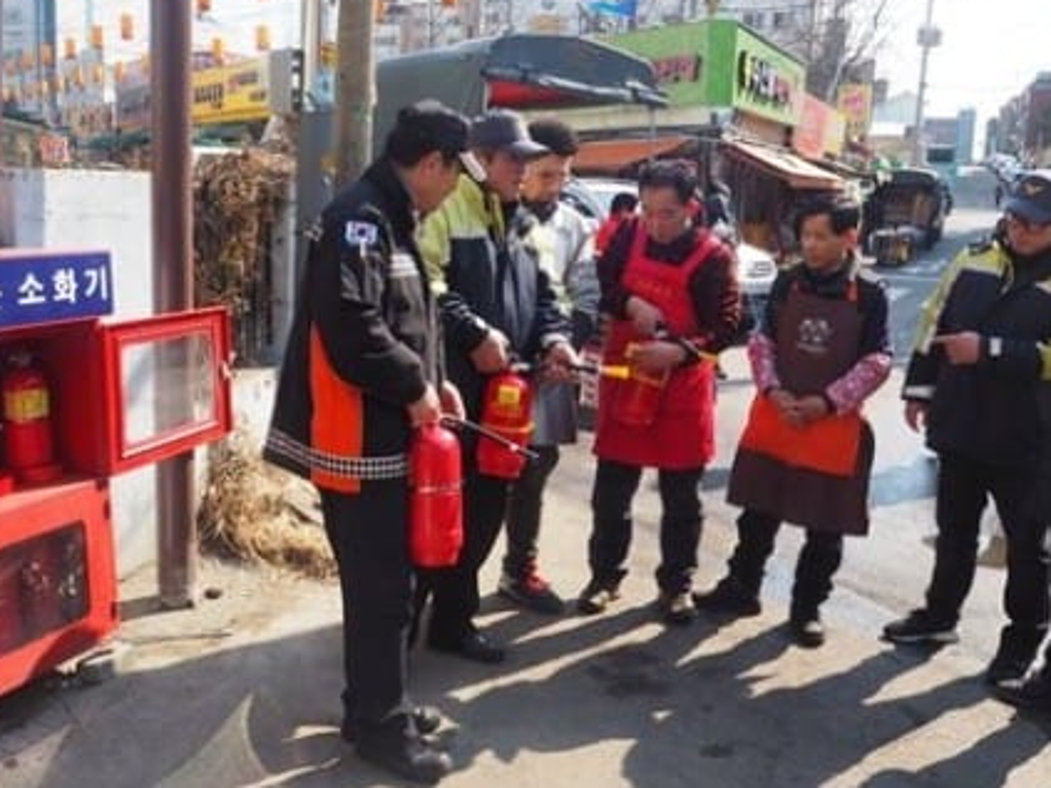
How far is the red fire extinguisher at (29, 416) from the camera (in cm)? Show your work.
Endpoints: (22, 349), (32, 483)
Physical span: about 41.0 cm
Apparent span = sqrt((32 - 22)^2 + (483 - 349)^2) = 134 px
Focal length: about 1040 px
Depth = focal length * physical span / apparent span = 1040 * 41.0 / 134 = 318.2 cm
